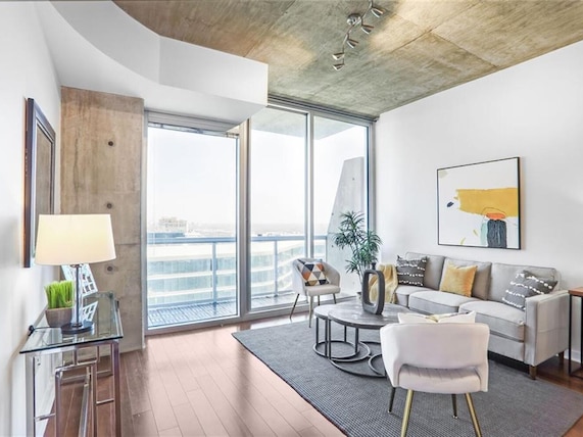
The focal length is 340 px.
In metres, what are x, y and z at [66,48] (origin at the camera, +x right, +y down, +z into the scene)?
(-1.02, -0.77, 1.57)

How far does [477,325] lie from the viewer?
1.75m

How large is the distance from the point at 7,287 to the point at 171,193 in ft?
8.64

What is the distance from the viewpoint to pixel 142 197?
364cm

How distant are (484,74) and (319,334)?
3.39 metres

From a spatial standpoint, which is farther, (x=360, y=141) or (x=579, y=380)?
(x=360, y=141)

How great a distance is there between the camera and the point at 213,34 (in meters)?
2.85

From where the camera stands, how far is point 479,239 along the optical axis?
377 centimetres

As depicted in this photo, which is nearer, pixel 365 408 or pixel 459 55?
pixel 365 408

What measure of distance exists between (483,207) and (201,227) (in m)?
3.27

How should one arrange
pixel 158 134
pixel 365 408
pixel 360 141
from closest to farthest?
1. pixel 365 408
2. pixel 158 134
3. pixel 360 141

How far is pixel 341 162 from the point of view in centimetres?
516

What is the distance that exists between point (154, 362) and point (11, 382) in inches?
67.3

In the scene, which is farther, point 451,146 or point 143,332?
point 451,146

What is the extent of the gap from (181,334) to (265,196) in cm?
194

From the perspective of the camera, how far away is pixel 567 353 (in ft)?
10.1

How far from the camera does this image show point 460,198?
398cm

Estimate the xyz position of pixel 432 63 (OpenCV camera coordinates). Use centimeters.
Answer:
(146, -160, 345)

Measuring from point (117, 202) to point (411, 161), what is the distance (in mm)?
3667

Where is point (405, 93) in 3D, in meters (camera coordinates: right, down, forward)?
(1.48, -1.61, 4.31)

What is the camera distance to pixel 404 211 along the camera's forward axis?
478cm

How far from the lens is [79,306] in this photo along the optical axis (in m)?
1.82

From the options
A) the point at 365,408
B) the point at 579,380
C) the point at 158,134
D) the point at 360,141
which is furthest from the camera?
the point at 360,141
